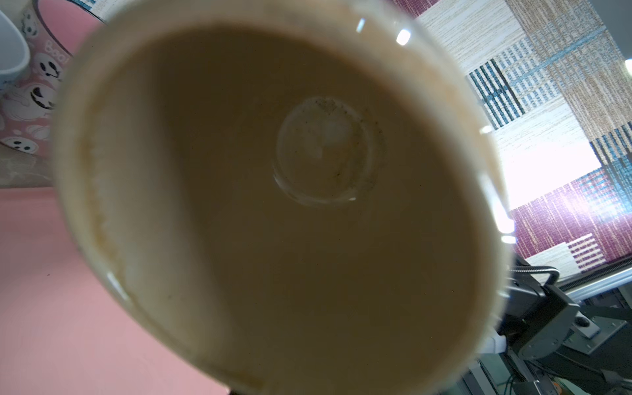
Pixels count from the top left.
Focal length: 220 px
> From the camera's point of view, is the surface at (458, 38) more than 30 cm away? Write 1 for yes and 0 for no.
1
> From the camera's point of view, is the surface at (504, 51) more than 30 cm away? Write 1 for yes and 0 for no.
1
> From the camera's point of view, is the surface at (553, 234) more than 110 cm away? Write 1 for yes and 0 for no.
0
> From the camera's point of view, is the surface at (52, 85) more than 40 cm away? Write 1 for yes and 0 for no.
0
> From the camera's point of view, is the surface at (43, 345) more than 40 cm away? Write 1 for yes and 0 for no.
0
> From the camera's point of view, is the surface at (519, 140) more than 30 cm away? Write 1 for yes and 0 for no.
1
> Taking depth into account, what's the distance between the surface at (519, 140) and the surface at (547, 141)?
6.1 cm
